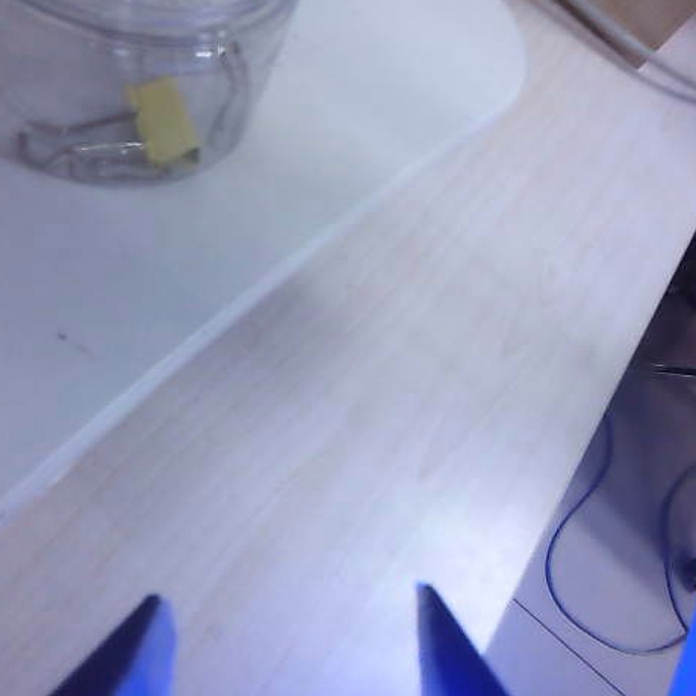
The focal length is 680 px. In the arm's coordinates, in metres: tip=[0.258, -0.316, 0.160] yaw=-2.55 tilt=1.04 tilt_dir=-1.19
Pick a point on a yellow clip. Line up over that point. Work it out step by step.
Yellow clip: pixel (168, 132)
Going straight down, the gripper lands at: (166, 660)
Gap right in the picture ≈ -0.030 m
Gap up in the picture ≈ 0.150 m
Picture right, in the arm's axes = (cos(yaw), sin(yaw)) = (cos(-2.55), sin(-2.55)) = (-0.830, -0.558)
Picture up, in the arm's axes = (-sin(yaw), cos(yaw)) = (0.558, -0.830)
Move = gap right * picture right + gap up * picture up = -0.030 * (-0.830, -0.558) + 0.150 * (0.558, -0.830) = (0.109, -0.108) m
Target = tip + move = (0.258, -0.316) + (0.109, -0.108) = (0.367, -0.424) m
Distance to move = sqrt(0.109^2 + (-0.108)^2) = 0.153 m
Lined up to begin with (within 0.02 m)? 0.153 >= 0.02, so no
